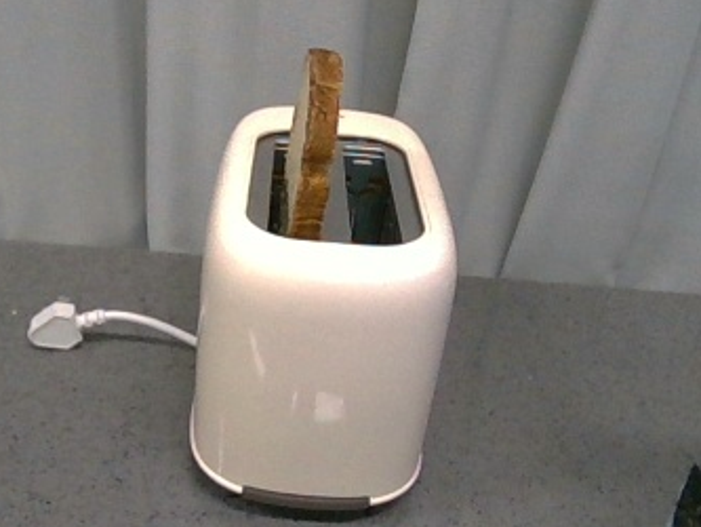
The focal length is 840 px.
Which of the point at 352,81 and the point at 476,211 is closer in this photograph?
the point at 352,81

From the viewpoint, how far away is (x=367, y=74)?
67.3 centimetres

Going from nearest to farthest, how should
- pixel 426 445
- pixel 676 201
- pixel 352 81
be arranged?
pixel 426 445
pixel 352 81
pixel 676 201

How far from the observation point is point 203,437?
0.459 m

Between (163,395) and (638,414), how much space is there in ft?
1.071

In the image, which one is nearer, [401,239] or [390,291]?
[390,291]

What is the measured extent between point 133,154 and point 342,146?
24.1 centimetres

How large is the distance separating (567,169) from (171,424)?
367 millimetres

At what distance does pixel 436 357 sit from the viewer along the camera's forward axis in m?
0.443

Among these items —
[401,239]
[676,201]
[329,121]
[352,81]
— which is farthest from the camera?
[676,201]

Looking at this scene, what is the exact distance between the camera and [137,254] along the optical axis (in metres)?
0.716

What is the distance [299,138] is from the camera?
41.9 centimetres

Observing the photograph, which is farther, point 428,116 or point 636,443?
point 428,116

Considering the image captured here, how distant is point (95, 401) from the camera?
0.532 m

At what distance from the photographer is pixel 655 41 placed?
0.639 metres

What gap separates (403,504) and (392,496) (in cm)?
2.1

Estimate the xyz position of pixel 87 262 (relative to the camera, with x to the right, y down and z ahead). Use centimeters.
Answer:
(-22.2, -0.1, 69.1)

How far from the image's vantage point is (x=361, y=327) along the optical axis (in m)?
0.406

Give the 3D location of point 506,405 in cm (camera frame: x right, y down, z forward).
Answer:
(10.5, 9.8, 58.8)

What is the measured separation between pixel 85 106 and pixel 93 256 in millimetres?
125

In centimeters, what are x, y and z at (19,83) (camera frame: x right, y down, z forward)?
(-26.4, -14.5, 65.7)

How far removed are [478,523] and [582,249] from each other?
310 mm

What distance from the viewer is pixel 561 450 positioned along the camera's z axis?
1.815ft
